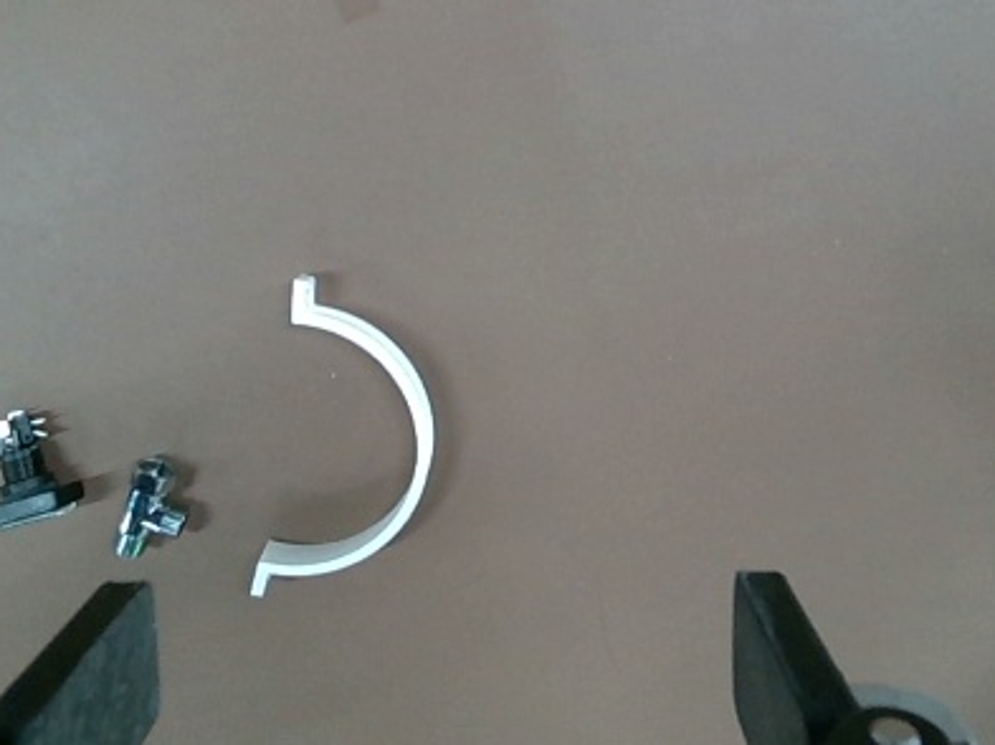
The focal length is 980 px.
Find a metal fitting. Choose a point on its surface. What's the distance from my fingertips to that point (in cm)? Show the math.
Where the fingertips would meet: at (450, 600), depth ≈ 16.4 cm
Metal fitting: at (155, 503), depth ≈ 58.4 cm
Ahead = object depth − fingertip depth = 58.4 − 16.4 = 42.0 cm
Right of the fingertips ≈ -20.3 cm
Down from the fingertips ≈ 10.1 cm
Distance = √(ahead² + right² + down²) = √(42.0² + (-20.3)² + 10.1²) = 47.7 cm
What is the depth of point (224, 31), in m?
0.565
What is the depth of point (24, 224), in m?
0.581
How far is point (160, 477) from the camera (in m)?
0.585
